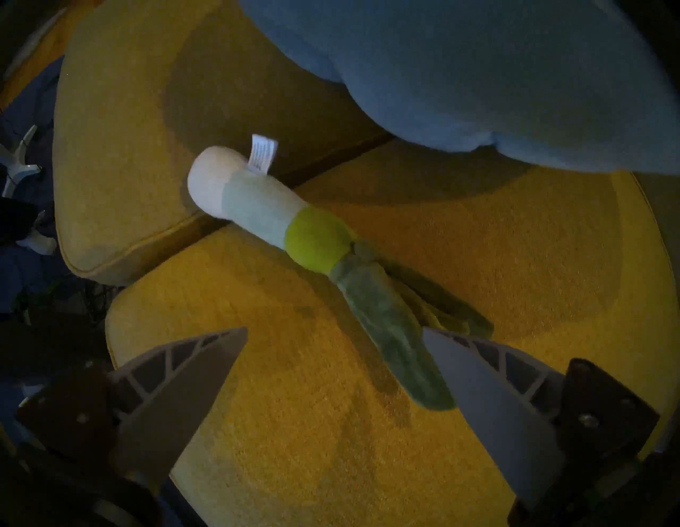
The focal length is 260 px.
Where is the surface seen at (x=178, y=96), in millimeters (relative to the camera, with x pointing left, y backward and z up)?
(150, -217, 157)

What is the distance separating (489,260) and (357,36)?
0.597ft

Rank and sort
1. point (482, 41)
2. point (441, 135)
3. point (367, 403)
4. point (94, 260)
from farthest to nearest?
point (94, 260) → point (367, 403) → point (441, 135) → point (482, 41)

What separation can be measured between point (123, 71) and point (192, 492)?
1.352ft

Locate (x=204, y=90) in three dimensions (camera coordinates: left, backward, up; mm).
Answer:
(125, -222, 163)

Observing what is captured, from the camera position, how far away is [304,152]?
0.828 ft

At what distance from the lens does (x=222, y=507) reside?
0.159 meters

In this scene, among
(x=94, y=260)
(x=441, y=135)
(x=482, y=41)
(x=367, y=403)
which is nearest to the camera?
(x=482, y=41)

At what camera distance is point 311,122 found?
0.247 m

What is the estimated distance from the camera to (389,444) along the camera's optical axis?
16.8 centimetres

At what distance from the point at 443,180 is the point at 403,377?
0.539ft

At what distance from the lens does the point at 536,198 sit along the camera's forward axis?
21.8 centimetres

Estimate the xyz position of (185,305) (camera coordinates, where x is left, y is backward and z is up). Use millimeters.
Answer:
(117, -193, -34)

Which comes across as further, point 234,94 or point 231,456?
point 234,94

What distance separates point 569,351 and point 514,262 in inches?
3.70

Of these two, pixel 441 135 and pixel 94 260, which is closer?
pixel 441 135

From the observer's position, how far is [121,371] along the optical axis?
60 millimetres

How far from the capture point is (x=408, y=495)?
0.524ft

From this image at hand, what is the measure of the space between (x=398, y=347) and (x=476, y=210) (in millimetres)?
141

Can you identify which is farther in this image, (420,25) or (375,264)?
(375,264)

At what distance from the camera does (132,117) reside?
0.210 m

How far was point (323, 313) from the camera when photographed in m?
0.187

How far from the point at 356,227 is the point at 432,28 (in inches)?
5.58
